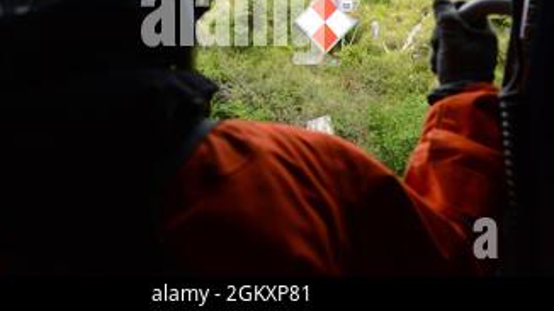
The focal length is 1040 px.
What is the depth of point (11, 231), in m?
1.07
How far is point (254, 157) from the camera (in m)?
1.09
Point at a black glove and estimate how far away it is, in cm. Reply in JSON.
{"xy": [461, 50], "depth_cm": 120.0}
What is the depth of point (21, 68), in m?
1.07
